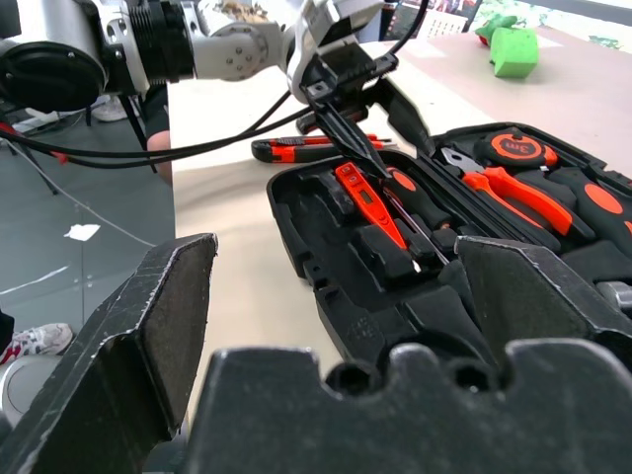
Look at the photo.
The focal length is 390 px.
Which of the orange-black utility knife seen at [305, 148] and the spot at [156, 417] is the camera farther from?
orange-black utility knife seen at [305, 148]
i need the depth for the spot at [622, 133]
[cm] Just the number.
44.7
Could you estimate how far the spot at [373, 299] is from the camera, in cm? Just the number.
25.5
